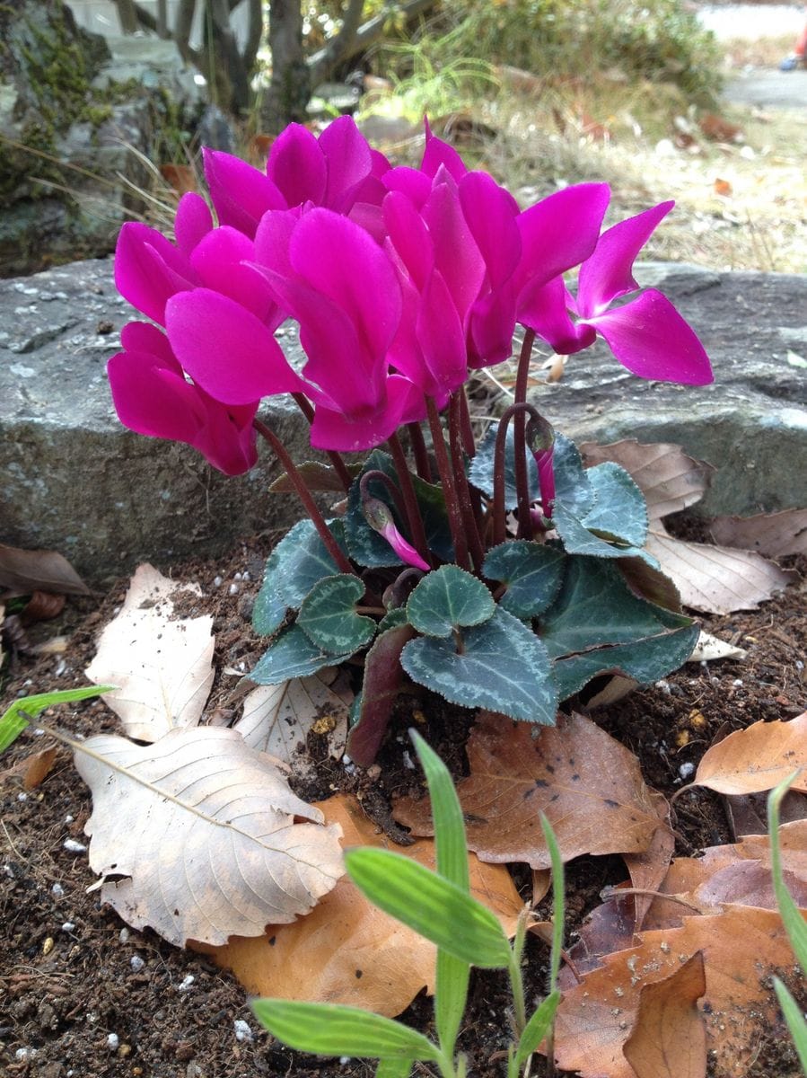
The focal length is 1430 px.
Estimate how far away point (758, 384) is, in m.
0.585
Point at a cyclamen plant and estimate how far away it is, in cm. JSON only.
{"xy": [394, 398], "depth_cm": 35.7}
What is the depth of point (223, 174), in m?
0.370
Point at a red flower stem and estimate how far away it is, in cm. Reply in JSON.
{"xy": [521, 437], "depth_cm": 41.5}
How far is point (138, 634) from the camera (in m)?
0.486
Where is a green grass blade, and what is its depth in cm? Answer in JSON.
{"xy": [451, 872], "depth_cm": 29.6}
